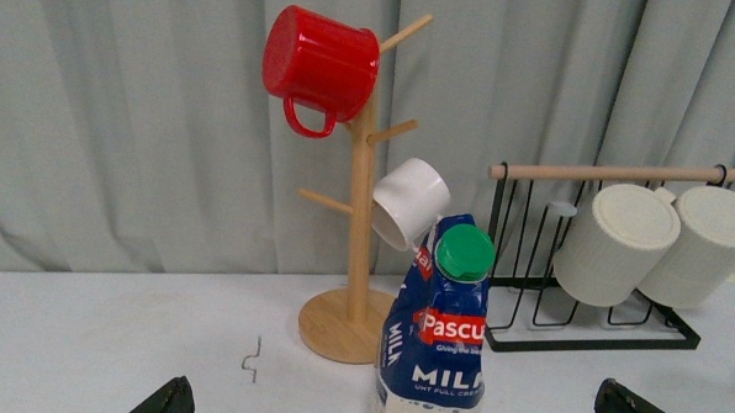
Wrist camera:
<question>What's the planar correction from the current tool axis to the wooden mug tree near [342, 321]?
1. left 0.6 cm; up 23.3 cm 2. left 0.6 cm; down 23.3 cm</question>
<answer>2.</answer>
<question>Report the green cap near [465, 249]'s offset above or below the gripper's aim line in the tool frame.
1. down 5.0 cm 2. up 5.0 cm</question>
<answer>1.</answer>
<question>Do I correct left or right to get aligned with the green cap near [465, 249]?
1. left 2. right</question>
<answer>2.</answer>
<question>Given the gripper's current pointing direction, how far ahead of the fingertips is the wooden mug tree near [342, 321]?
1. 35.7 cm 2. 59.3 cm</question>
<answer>1.</answer>
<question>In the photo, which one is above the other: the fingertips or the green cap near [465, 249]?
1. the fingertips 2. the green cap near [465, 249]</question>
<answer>2.</answer>
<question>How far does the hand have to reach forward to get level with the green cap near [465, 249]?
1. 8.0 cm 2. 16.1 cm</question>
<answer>2.</answer>
